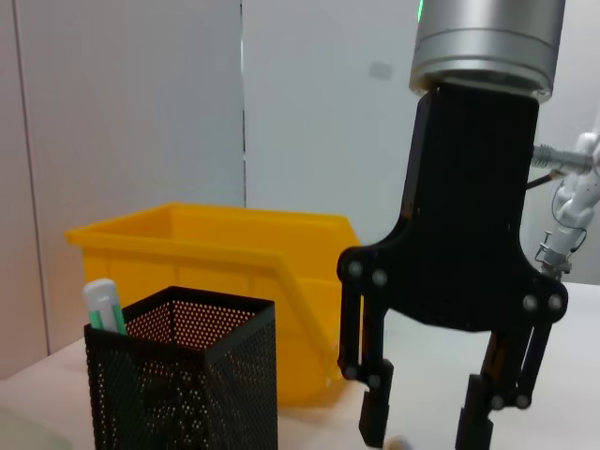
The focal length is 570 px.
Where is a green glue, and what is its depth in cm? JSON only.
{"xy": [106, 307], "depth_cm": 27.9}
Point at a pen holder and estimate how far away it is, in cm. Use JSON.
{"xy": [188, 384], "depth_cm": 26.2}
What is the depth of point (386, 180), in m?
0.806
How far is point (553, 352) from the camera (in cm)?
51.5
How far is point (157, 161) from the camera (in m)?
0.643
